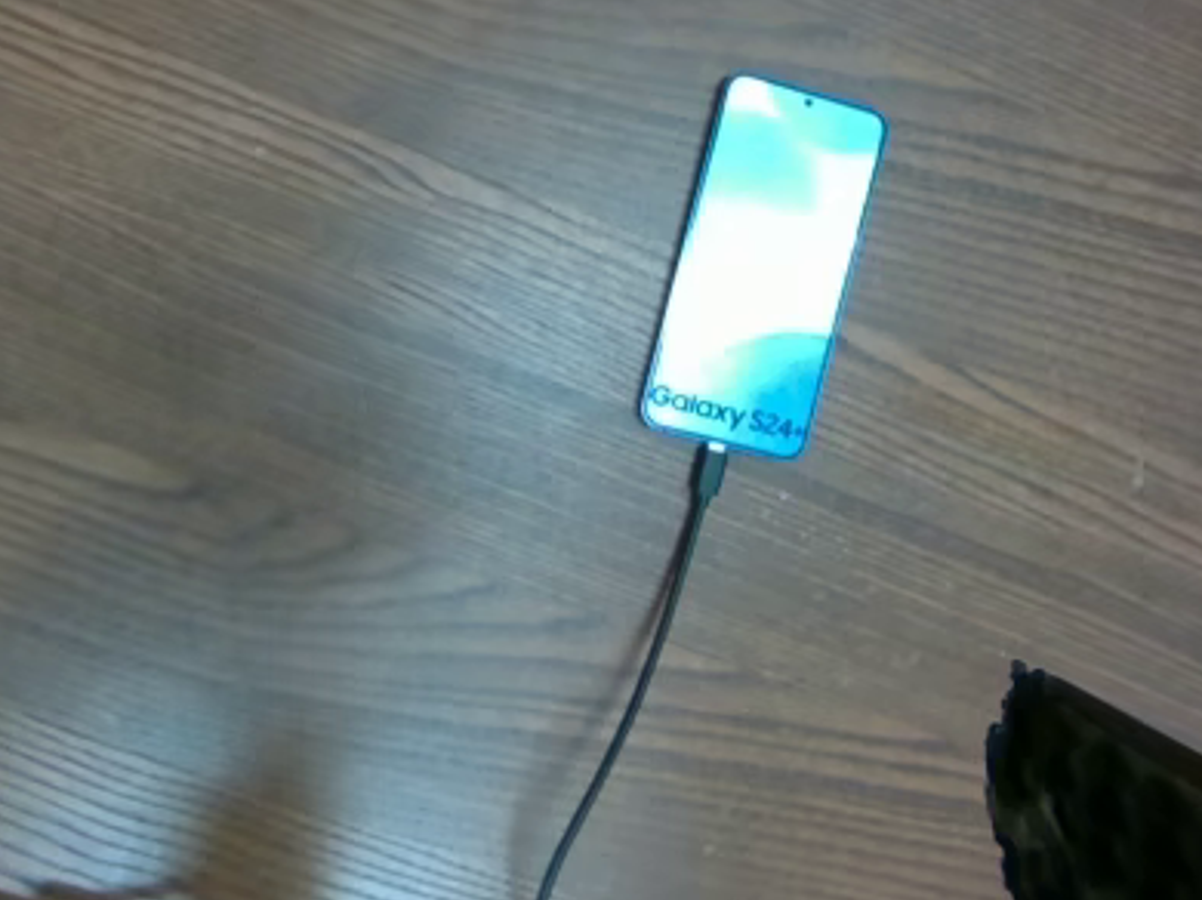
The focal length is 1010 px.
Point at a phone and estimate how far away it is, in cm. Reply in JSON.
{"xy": [799, 143], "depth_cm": 43.1}
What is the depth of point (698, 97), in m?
0.435
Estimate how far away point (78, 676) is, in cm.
42.1
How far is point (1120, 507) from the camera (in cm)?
45.9
